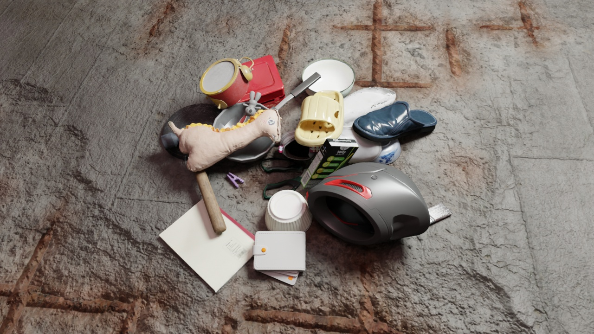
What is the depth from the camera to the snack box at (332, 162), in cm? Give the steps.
Edge pixels: (345, 138), (309, 189)
Actual size parallel to the image plane ≈ 14.7 cm
Size in pixels = √((345 - 309)² + (189 - 138)²) = 62 px
Focal length ≈ 430 px
Distance from the camera = focal length · actual size / size in pixels = 430 · 14.7 / 62 = 102.0 cm
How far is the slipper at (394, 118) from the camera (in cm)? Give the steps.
Edge pixels: (353, 129), (430, 113)
Actual size parallel to the image plane ≈ 20.3 cm
Size in pixels = √((430 - 353)² + (129 - 113)²) = 79 px
Distance from the camera = focal length · actual size / size in pixels = 430 · 20.3 / 79 = 110.5 cm
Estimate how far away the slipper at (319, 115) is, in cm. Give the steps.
Edge pixels: (319, 91), (319, 146)
Actual size parallel to the image plane ≈ 13.6 cm
Size in pixels = 146 - 91 = 55 px
Distance from the camera = focal length · actual size / size in pixels = 430 · 13.6 / 55 = 106.3 cm
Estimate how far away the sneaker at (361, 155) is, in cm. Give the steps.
Edge pixels: (280, 146), (384, 146)
Actual size parallel to the image plane ≈ 25.7 cm
Size in pixels = 384 - 280 = 104 px
Distance from the camera = focal length · actual size / size in pixels = 430 · 25.7 / 104 = 106.3 cm
